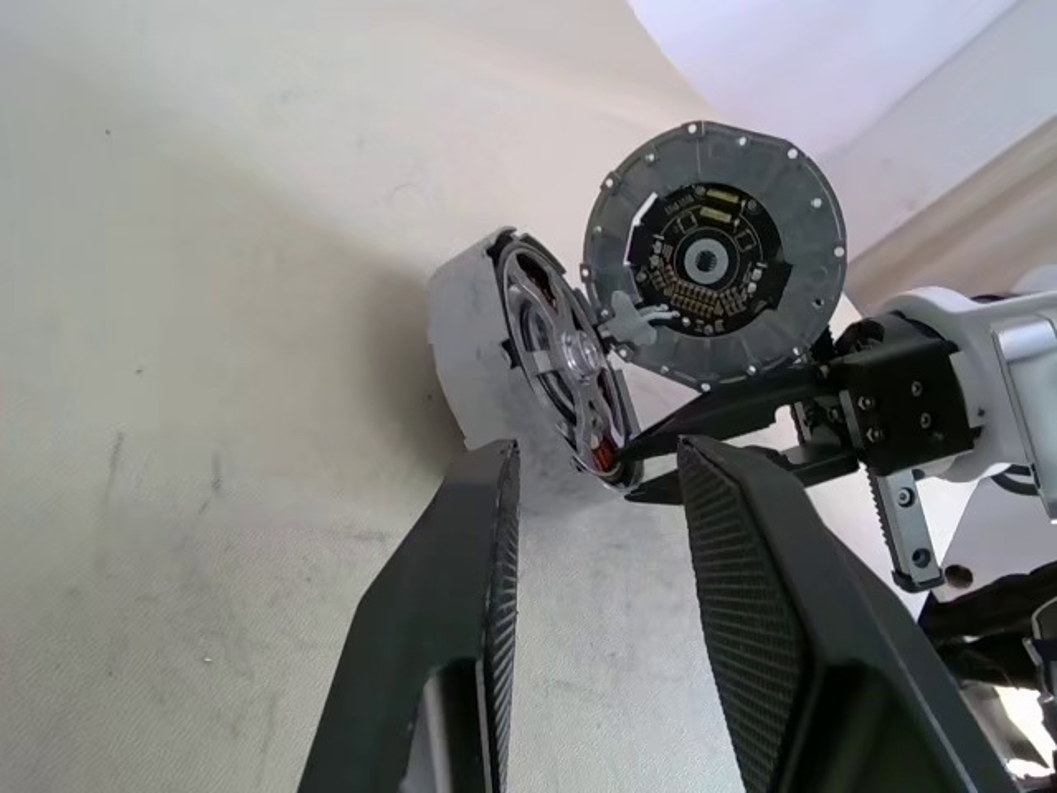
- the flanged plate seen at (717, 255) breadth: 8 centimeters
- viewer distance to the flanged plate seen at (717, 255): 20 centimeters
